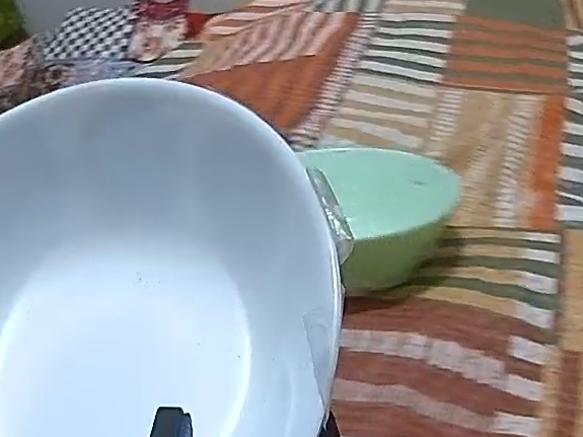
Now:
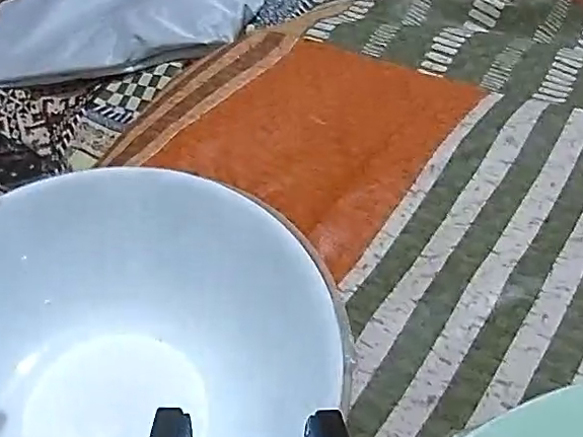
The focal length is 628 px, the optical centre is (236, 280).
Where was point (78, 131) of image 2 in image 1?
out of view
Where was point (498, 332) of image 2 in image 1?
hidden
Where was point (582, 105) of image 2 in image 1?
hidden
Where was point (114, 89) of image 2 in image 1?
out of view
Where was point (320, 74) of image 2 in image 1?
out of view
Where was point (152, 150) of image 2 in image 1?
out of view
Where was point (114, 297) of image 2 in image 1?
out of view
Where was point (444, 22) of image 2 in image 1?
hidden
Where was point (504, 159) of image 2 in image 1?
hidden
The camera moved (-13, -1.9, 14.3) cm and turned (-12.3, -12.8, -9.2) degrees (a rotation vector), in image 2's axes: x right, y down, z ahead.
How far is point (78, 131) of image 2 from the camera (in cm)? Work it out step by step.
Same point in image 1: out of view, so can't triangulate
Depth by eye ≈ 65.2 cm
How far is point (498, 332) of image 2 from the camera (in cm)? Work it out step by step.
Same point in image 1: hidden, so can't triangulate
Depth by eye ≈ 19.1 cm
